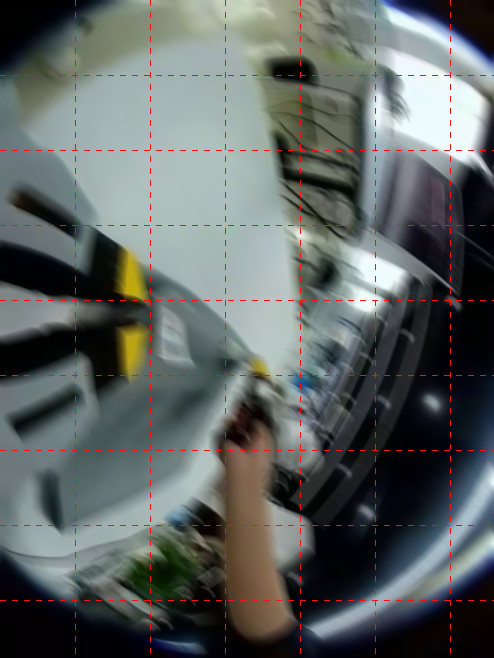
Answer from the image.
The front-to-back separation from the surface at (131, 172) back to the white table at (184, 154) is 0.025 m.
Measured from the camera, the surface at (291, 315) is 0.718 m away.
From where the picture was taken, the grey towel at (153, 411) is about 0.239 m away.
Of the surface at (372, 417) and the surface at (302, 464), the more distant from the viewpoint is the surface at (372, 417).
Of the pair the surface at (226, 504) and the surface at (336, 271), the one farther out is the surface at (336, 271).
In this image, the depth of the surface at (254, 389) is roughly 0.319 m.
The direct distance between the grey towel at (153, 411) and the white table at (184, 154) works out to 0.272 m.
